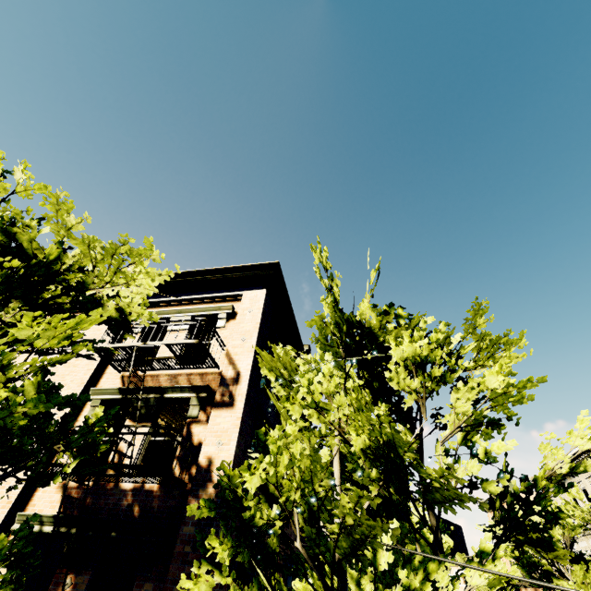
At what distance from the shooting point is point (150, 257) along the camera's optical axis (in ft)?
17.3

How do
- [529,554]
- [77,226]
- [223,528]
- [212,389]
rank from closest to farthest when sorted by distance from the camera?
[223,528] < [77,226] < [212,389] < [529,554]

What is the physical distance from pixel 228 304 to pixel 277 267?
2201mm

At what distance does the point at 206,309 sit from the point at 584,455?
2892 cm

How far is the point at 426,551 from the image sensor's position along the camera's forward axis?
326 inches

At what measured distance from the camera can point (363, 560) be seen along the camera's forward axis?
3.94 meters

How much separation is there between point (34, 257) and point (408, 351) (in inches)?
253

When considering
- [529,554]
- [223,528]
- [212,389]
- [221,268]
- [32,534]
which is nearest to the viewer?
[223,528]

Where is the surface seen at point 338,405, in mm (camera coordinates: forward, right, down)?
(5074, 737, 1895)

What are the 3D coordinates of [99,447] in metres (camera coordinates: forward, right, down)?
(4.10, -2.72, 2.11)

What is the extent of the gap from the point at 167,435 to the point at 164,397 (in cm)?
219

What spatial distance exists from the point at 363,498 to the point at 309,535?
1093 millimetres

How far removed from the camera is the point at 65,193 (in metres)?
4.66

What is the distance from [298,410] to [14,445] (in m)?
3.94

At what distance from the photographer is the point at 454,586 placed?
4133 mm

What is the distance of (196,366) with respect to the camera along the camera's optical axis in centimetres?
868

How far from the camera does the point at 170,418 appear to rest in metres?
7.99

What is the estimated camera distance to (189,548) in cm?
563

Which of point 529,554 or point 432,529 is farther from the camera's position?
point 529,554

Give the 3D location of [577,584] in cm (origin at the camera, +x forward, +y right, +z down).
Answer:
(1688, 1611, 1653)

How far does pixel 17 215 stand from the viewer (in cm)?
601

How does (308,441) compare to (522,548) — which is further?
(522,548)
